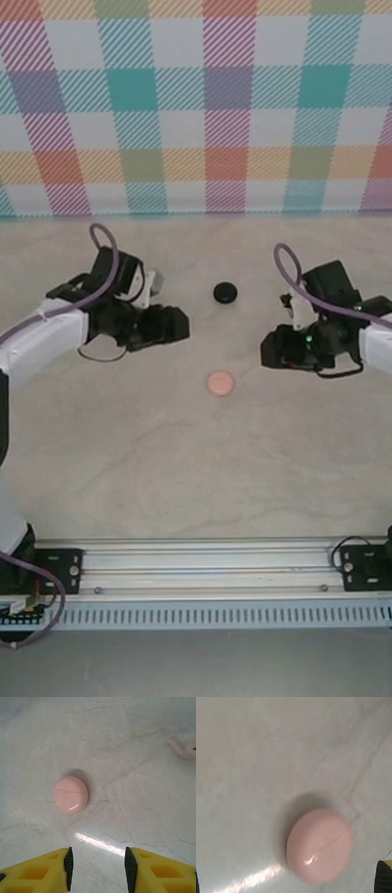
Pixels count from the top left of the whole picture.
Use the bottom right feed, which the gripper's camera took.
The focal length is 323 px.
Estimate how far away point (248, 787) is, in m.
0.198
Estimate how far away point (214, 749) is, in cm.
18.4
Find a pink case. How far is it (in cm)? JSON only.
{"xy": [319, 845], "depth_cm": 20.3}
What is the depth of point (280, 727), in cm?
20.7
